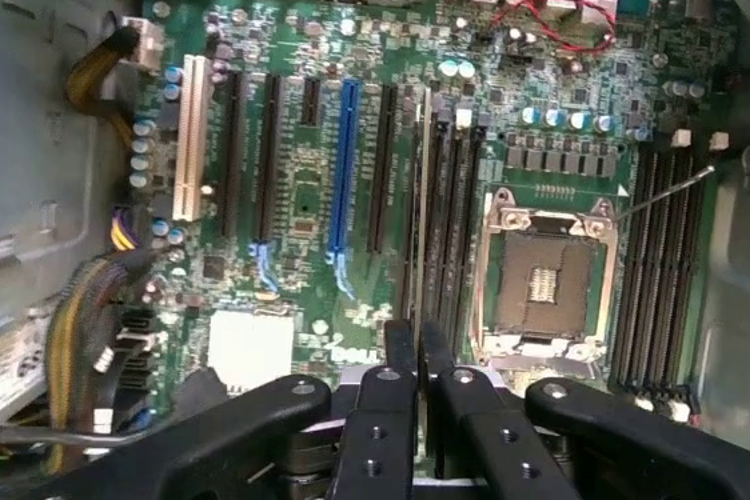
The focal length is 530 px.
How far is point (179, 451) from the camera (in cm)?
8.1
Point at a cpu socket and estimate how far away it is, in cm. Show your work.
Pixel: (545, 280)
Edge pixels: (535, 367), (551, 211)
Size in pixels = √((551 − 535)² + (367 − 211)²) = 157 px
Real size ≈ 8.5 cm
Depth = focal length × real size / size in pixels = 530 × 8.5 / 157 = 28.7 cm
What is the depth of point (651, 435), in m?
0.085
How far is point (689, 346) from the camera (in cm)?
29.2
